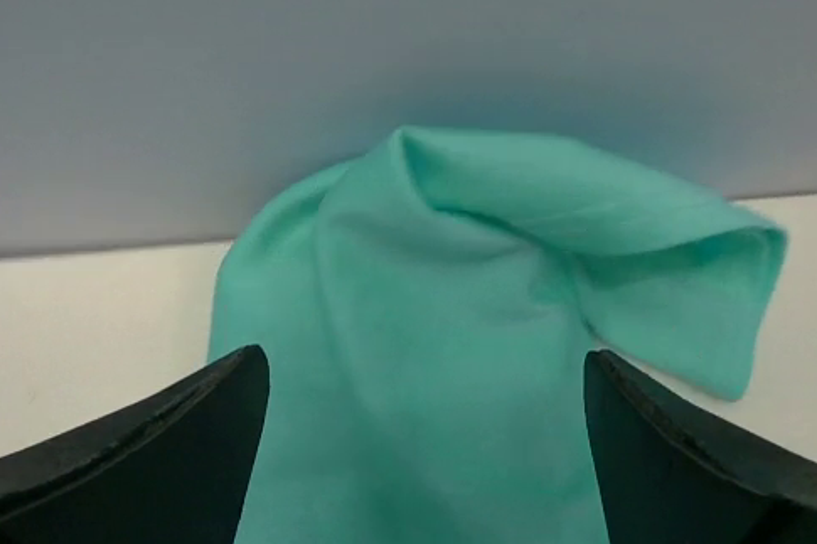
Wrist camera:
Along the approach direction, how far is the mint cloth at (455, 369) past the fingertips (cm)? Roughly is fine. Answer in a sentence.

In the pointing direction, the distance still to close between the jaws and the mint cloth at (455, 369) is 4 centimeters.

